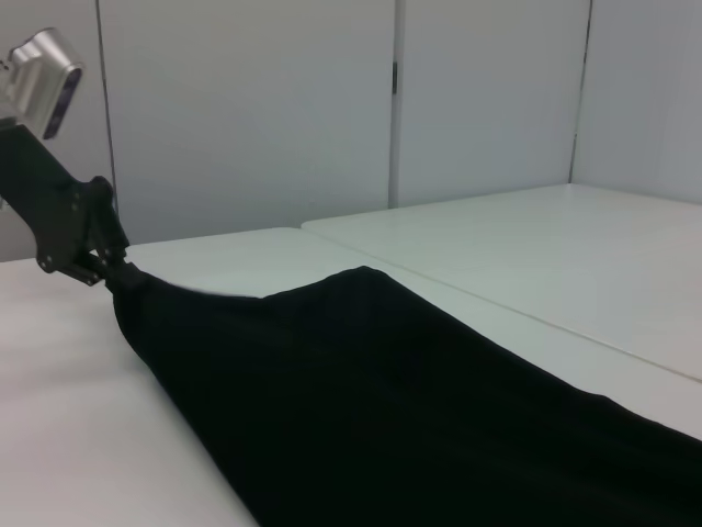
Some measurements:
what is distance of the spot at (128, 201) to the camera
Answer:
84.7 cm
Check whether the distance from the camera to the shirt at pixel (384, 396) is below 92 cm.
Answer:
yes
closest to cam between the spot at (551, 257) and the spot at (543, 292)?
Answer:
the spot at (543, 292)
